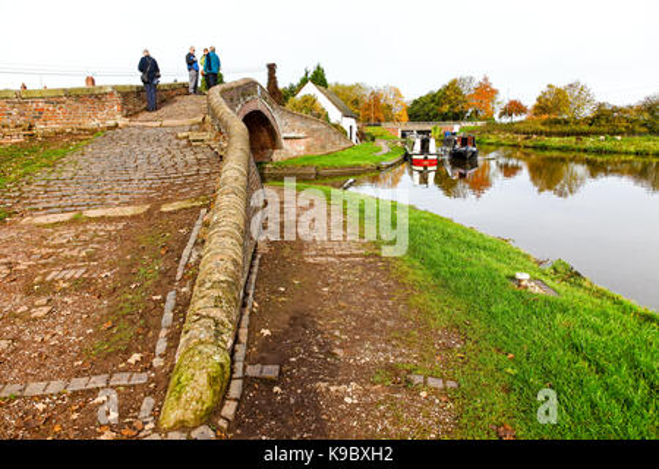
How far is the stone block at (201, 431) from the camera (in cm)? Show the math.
Edge pixels: (190, 433), (215, 433)
True size ≈ 19.4 cm
Size in the image = 215 − 190 = 25 px
Focal length ≈ 380 px
Distance from the camera = focal length × true size ÷ size in the image = 380 × 19.4 ÷ 25 = 294.9 cm
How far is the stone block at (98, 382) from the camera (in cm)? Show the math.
Edge pixels: (85, 387), (109, 375)
True size ≈ 22.8 cm
Size in the image = √((109 − 85)² + (387 − 375)²) = 27 px
Distance from the camera = focal length × true size ÷ size in the image = 380 × 22.8 ÷ 27 = 320.9 cm
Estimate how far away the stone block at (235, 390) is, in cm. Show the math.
Edge pixels: (234, 379), (234, 399)
True size ≈ 18.6 cm
Size in the image = 399 − 379 = 20 px
Distance from the camera = focal length × true size ÷ size in the image = 380 × 18.6 ÷ 20 = 353.4 cm
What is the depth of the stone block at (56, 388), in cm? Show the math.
Edge pixels: (45, 388), (65, 386)
True size ≈ 16.9 cm
Size in the image = √((65 − 45)² + (388 − 386)²) = 20 px
Distance from the camera = focal length × true size ÷ size in the image = 380 × 16.9 ÷ 20 = 321.1 cm
